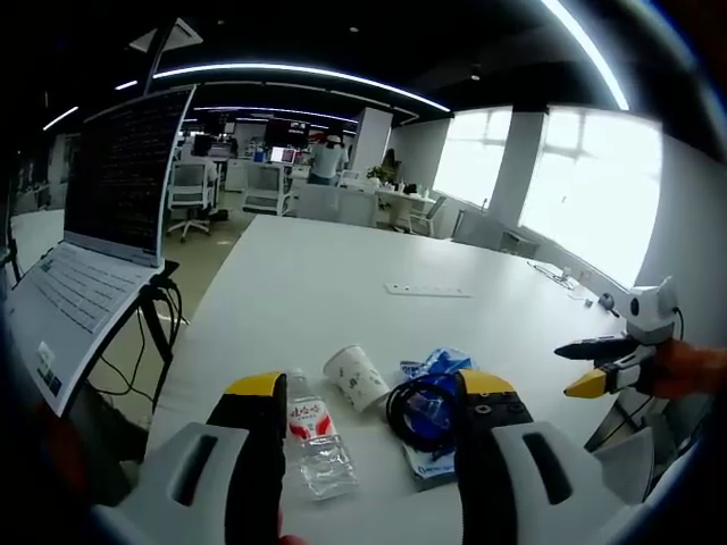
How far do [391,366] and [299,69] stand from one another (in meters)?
4.716

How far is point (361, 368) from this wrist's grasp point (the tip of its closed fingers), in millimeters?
184

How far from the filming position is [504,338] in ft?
1.750

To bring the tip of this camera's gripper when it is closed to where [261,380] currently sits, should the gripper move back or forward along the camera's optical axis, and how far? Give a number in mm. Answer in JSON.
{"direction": "back", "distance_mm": 29}

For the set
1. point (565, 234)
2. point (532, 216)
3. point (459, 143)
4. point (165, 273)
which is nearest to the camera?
point (165, 273)

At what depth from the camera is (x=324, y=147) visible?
247.1 centimetres

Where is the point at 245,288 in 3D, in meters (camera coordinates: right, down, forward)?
(-0.279, 0.042, 0.486)

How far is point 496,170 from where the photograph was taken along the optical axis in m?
3.039

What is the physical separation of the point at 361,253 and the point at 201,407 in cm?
69.6

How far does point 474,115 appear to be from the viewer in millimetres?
3426

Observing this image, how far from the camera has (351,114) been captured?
18.471ft

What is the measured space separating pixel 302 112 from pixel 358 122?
1.557 meters

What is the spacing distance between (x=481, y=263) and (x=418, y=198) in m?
2.631

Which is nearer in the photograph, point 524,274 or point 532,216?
point 524,274

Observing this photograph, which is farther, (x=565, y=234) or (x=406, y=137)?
(x=406, y=137)

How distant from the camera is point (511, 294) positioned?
2.702 feet

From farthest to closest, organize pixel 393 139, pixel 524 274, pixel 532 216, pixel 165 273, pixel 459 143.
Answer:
pixel 393 139
pixel 459 143
pixel 532 216
pixel 524 274
pixel 165 273

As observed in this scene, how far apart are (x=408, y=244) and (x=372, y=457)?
3.062ft

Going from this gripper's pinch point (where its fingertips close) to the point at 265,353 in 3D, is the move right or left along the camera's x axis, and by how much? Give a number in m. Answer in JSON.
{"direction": "left", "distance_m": 0.167}

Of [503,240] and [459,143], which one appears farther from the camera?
[459,143]

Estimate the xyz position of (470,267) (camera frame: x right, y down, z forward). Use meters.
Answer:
(0.450, -0.013, 1.007)

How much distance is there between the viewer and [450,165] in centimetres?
409.2

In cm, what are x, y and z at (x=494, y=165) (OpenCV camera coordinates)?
(191.5, -161.8, 307.5)

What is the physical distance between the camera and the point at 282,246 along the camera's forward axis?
0.743 metres

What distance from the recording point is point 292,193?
8.685 ft

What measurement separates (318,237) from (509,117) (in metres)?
3.717

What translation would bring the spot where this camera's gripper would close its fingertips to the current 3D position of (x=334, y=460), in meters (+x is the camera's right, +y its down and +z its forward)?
(-0.034, 0.141, 0.059)
